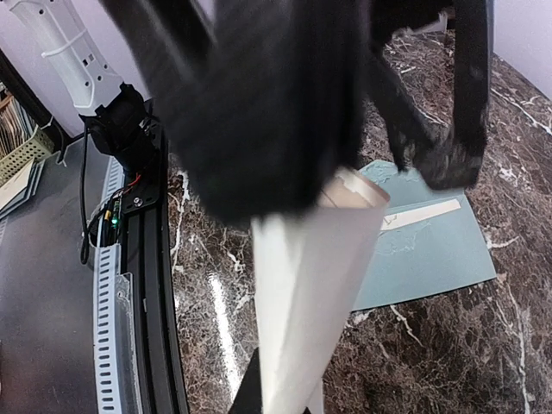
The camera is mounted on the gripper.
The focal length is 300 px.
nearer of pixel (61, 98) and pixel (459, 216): Pixel (459, 216)
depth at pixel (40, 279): 386 millimeters
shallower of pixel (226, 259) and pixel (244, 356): Pixel (244, 356)
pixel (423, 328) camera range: 245 millimeters
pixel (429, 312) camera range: 252 millimeters
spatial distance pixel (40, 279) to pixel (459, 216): 621 millimeters
